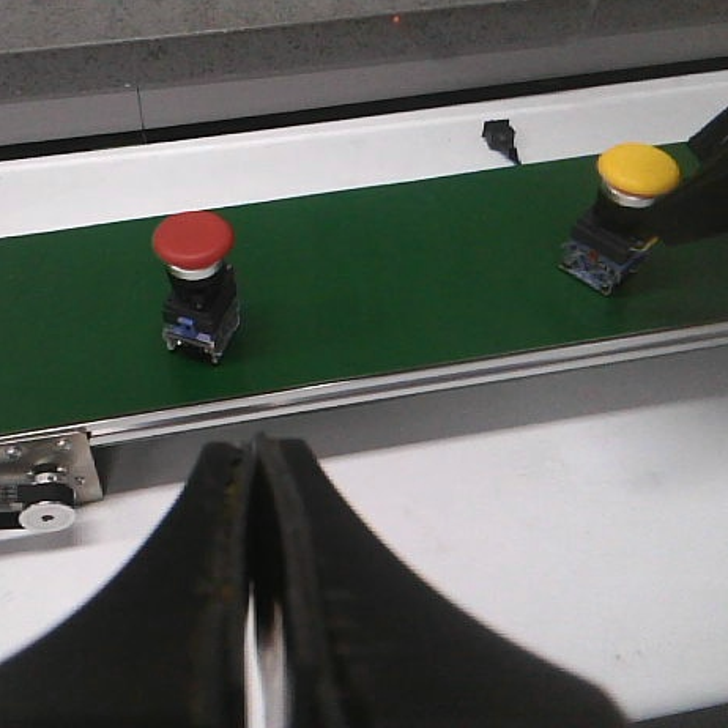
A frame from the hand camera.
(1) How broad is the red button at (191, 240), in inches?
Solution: around 1.4 in
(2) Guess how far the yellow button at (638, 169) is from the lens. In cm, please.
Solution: around 36.5 cm
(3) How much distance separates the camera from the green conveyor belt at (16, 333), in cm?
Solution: around 42.5 cm
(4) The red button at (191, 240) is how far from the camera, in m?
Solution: around 0.351 m
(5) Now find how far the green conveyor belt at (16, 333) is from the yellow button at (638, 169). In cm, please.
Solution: around 32.6 cm
